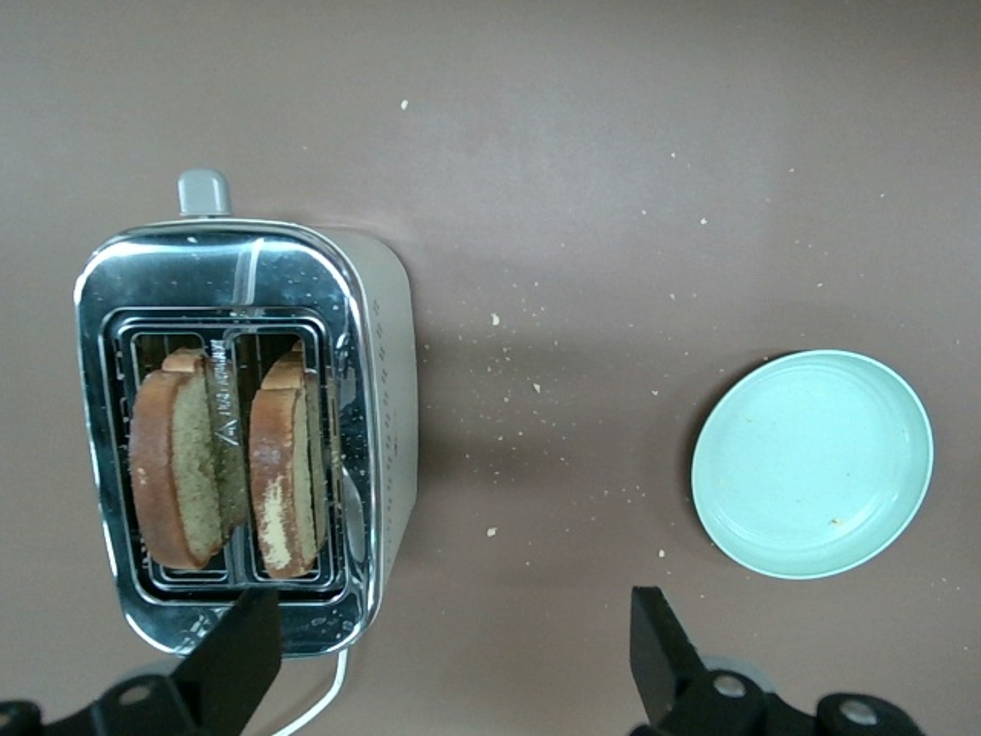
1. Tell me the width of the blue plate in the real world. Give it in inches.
7.9 inches.
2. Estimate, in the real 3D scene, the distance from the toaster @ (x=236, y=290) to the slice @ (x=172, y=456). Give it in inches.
3.3 inches.
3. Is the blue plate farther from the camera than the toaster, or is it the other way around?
The blue plate.
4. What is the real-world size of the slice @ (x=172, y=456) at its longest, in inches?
3.8 inches.
